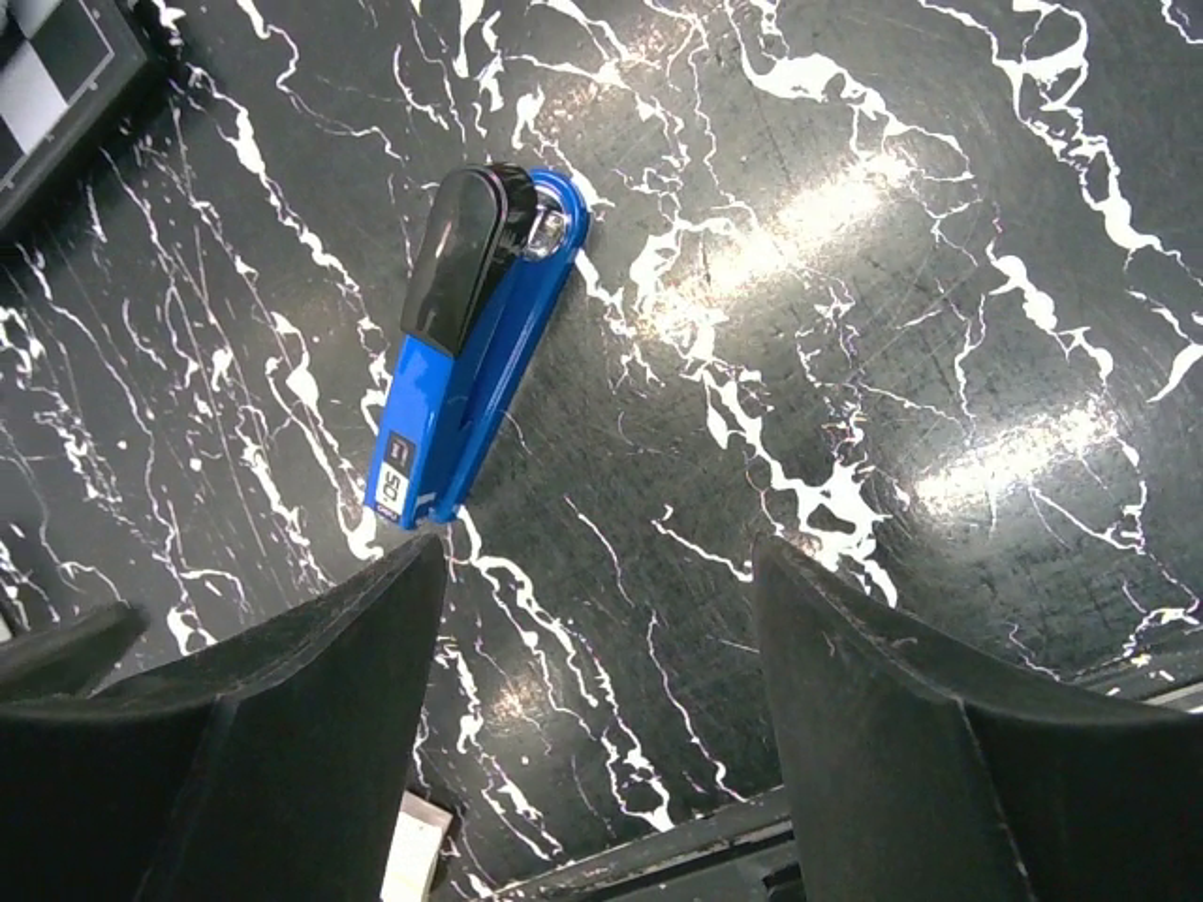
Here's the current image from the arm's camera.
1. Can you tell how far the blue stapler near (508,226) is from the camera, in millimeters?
240 mm
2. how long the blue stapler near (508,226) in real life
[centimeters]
14.4 cm
